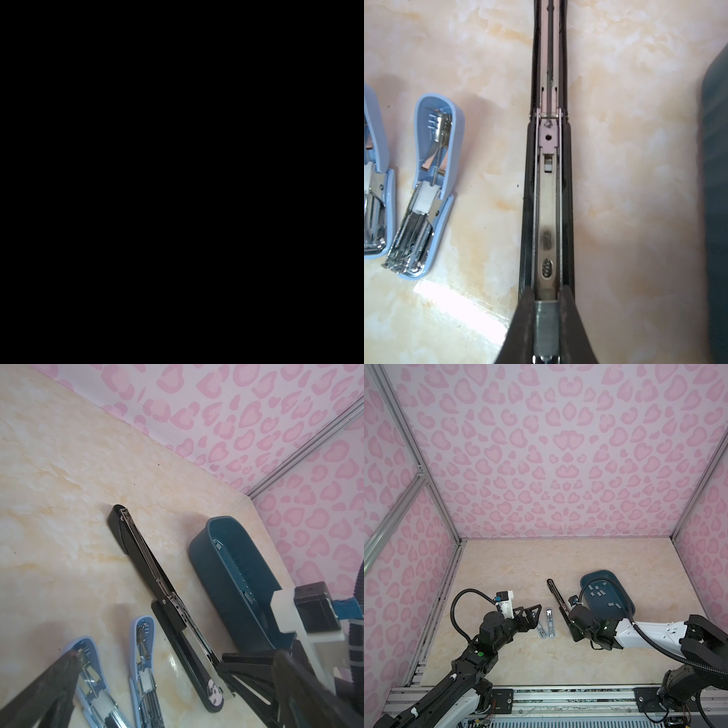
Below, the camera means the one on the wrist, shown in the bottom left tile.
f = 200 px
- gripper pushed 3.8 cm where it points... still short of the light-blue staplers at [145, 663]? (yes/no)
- Yes
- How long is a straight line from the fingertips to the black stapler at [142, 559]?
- 189 mm in a straight line.
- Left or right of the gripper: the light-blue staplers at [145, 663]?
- I'd say left.
